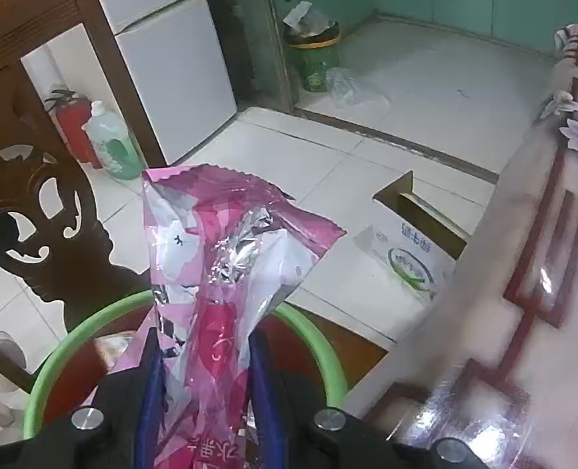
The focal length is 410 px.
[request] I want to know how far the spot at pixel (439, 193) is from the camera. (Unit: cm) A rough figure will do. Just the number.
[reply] 134
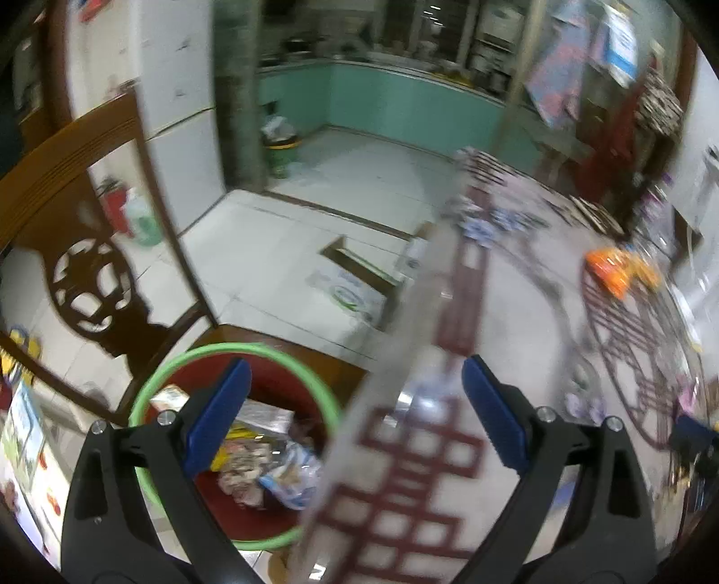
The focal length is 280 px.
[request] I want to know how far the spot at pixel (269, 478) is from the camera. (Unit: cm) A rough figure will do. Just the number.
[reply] 31
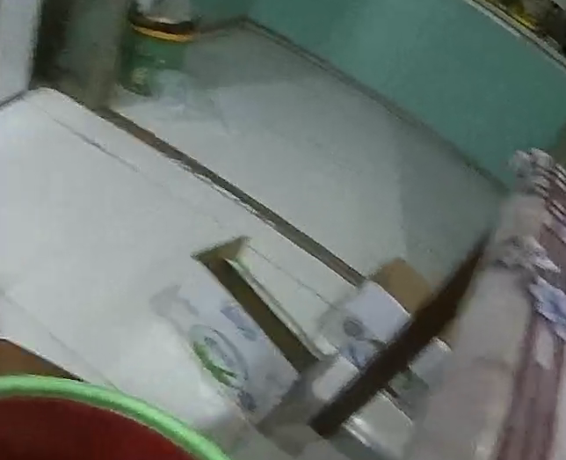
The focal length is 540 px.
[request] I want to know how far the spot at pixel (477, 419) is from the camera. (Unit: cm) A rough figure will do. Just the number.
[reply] 29
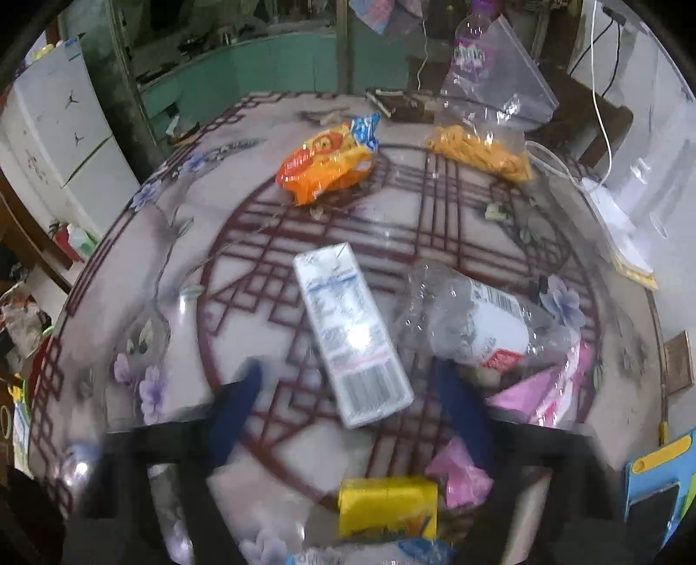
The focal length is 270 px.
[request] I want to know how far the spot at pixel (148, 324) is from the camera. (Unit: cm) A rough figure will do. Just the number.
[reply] 21
